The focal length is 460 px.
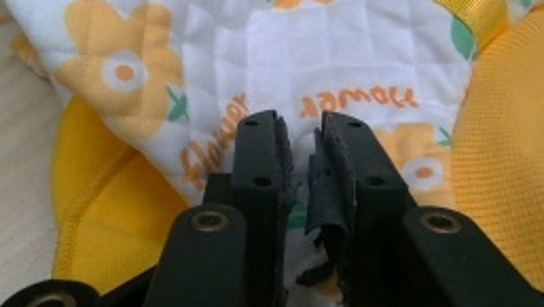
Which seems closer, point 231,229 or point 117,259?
point 231,229

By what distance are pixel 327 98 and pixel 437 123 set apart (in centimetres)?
2.6

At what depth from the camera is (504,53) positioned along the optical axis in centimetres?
11.7

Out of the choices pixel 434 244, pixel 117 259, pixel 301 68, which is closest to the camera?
pixel 434 244

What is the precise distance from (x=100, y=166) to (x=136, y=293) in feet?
0.135

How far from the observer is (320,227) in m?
0.082

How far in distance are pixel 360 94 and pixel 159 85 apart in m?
0.046

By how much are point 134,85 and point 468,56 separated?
0.262ft

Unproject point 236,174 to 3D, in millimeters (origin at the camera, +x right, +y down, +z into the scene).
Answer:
(-6, 4, 79)

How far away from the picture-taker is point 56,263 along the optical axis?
91 millimetres

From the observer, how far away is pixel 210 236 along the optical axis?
0.215ft

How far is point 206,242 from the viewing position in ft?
0.211

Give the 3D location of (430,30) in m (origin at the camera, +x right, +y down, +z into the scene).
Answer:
(0.039, -0.030, 0.113)

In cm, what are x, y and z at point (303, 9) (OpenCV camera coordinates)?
(0.9, -4.1, 13.1)

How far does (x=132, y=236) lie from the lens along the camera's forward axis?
0.096 metres

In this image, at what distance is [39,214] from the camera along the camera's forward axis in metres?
0.113

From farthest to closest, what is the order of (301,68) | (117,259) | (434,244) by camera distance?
(301,68)
(117,259)
(434,244)

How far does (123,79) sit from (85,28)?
0.040ft

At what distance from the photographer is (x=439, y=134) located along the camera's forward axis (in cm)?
10.1

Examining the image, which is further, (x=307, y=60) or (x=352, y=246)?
(x=307, y=60)

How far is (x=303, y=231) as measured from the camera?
8.5cm

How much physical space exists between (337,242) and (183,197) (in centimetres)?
3.6

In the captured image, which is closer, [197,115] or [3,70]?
[197,115]
